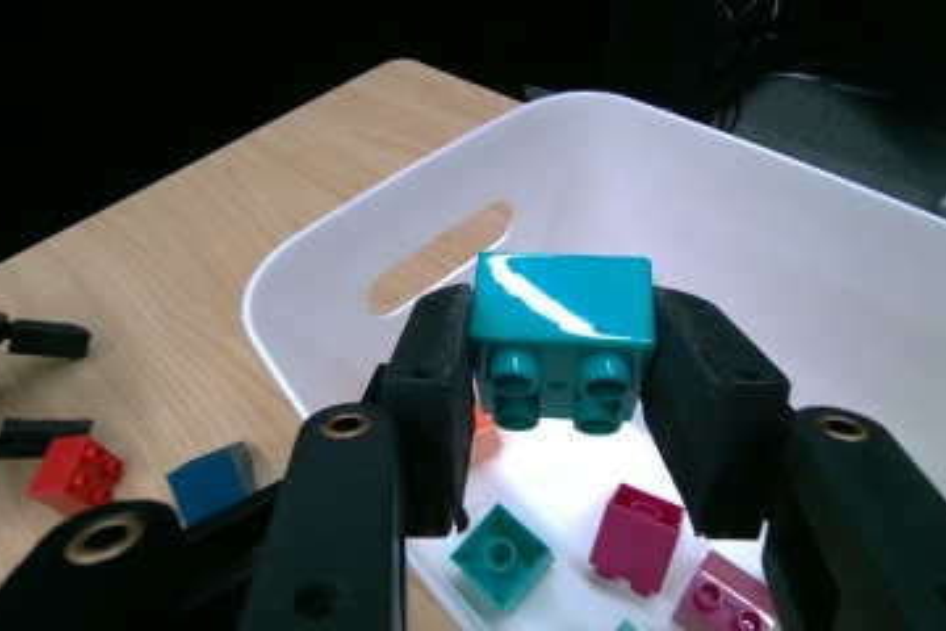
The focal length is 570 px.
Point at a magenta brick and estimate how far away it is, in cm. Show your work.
Location: (639, 524)
Edges: (622, 577), (652, 495)
Size in pixels = sqrt((652 - 622)^2 + (577 - 495)^2) = 87 px
True size: about 3.6 cm
Depth = focal length * true size / size in pixels = 570 * 3.6 / 87 = 23.6 cm
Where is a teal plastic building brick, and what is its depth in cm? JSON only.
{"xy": [563, 306], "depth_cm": 9.8}
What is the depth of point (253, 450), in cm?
32.1
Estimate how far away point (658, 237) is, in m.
0.275
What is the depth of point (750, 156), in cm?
21.5
